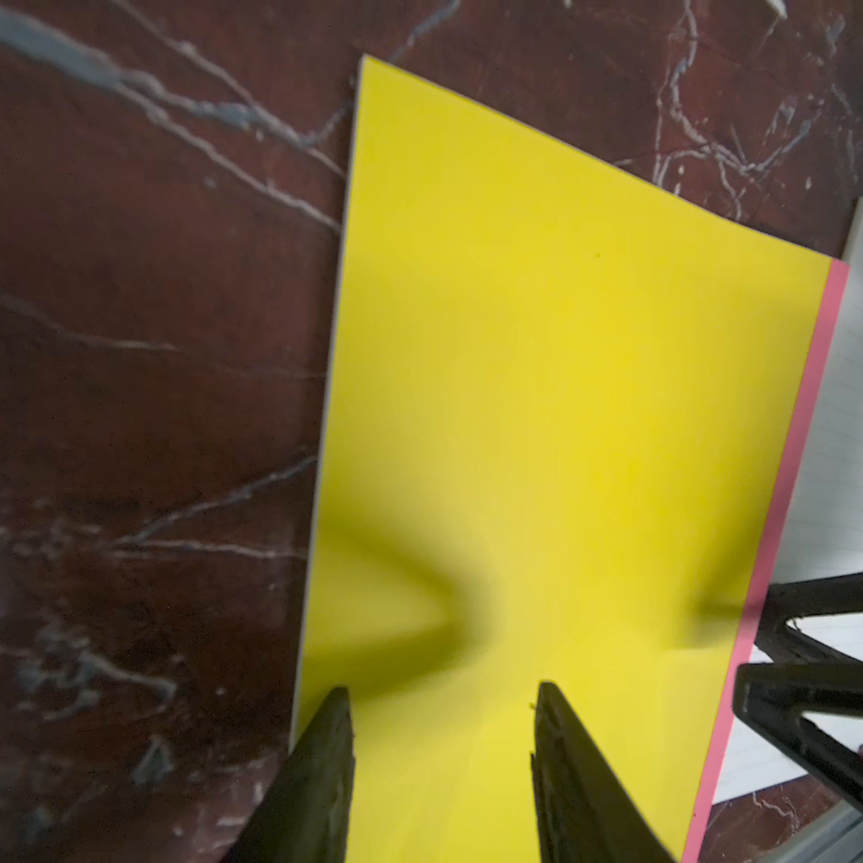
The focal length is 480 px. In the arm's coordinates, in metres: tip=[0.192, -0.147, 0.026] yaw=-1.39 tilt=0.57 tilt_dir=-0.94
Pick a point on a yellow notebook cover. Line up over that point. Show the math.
Yellow notebook cover: pixel (580, 339)
Going straight down, the gripper lands at: (414, 665)
Error right in the image ≈ 0.043 m
Error up in the image ≈ 0.064 m
Image right, in the arm's axes = (cos(yaw), sin(yaw)) = (cos(-1.39), sin(-1.39)) = (0.180, -0.984)
Image up, in the arm's axes = (-sin(yaw), cos(yaw)) = (0.984, 0.180)
Move = error right × image right + error up × image up = 0.043 × (0.180, -0.984) + 0.064 × (0.984, 0.180) = (0.071, -0.031) m
New position = tip + move = (0.192, -0.147) + (0.071, -0.031) = (0.263, -0.178) m
Length of the move = √(0.071² + (-0.031)²) = 0.077 m
Lined up before moving (within 0.02 m)? 0.077 ≥ 0.02, so no
